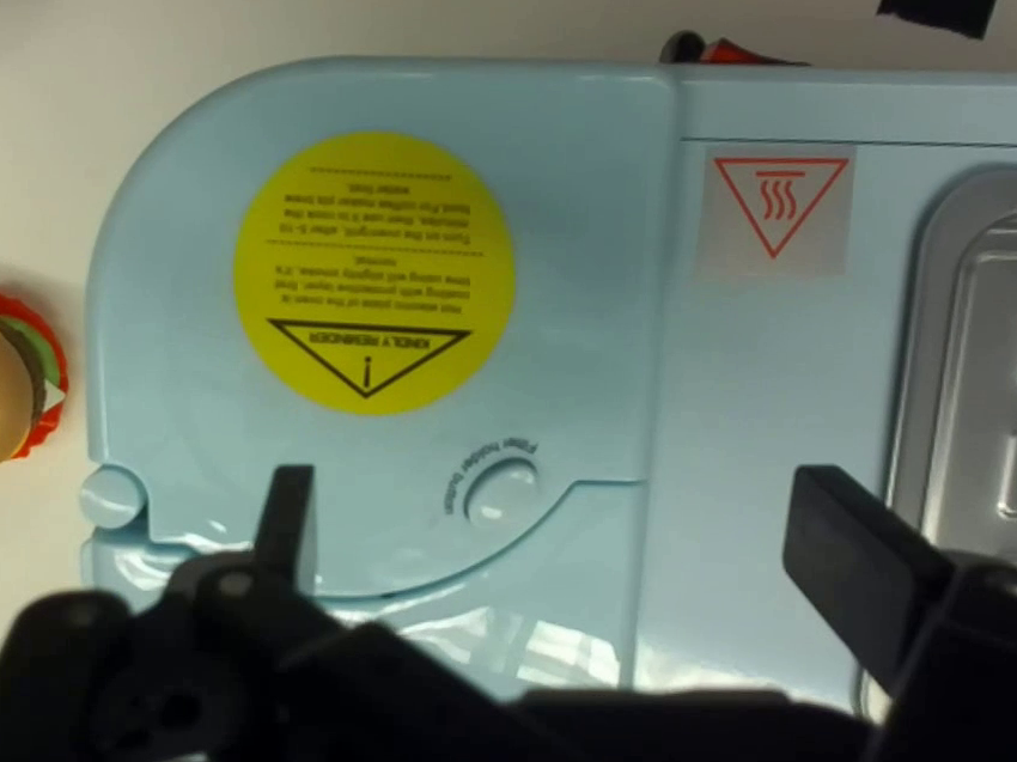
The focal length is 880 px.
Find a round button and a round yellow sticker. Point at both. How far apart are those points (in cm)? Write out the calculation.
Round button: at (504, 489), depth ≈ 21.3 cm
Round yellow sticker: at (371, 247), depth ≈ 20.2 cm
Difference across the image ≈ 6.6 cm
Depth difference = 21.3 − 20.2 = 1.1 cm
Straight-line distance = √(difference across the image² + depth difference²) = √(6.6² + 1.1²) = 6.7 cm
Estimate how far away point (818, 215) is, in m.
0.21
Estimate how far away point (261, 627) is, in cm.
10.7
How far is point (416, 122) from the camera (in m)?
0.20
